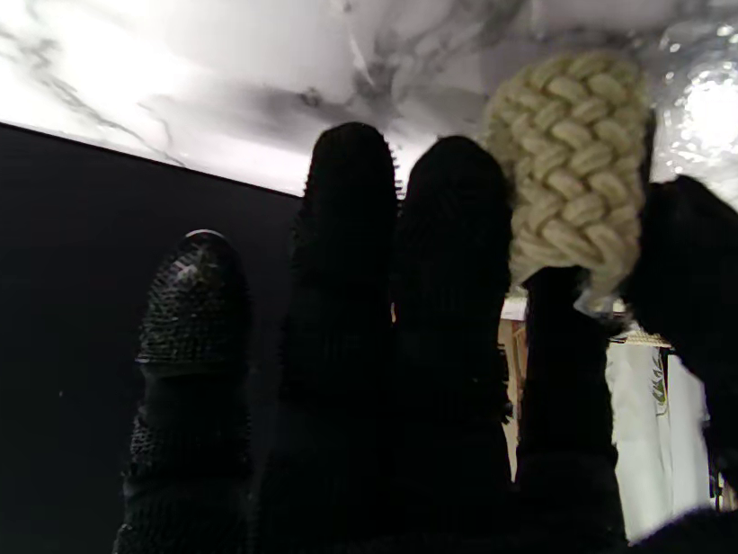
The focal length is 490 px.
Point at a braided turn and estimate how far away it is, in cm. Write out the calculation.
Pixel: (566, 112)
Edges: (556, 266), (570, 55)
Apparent size = sqrt((570 - 556)^2 + (266 - 55)^2) = 211 px
Real size: about 3.3 cm
Distance = focal length * real size / apparent size = 490 * 3.3 / 211 = 7.7 cm
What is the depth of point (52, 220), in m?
0.128
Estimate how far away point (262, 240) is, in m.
0.163
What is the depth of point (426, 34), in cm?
8.3
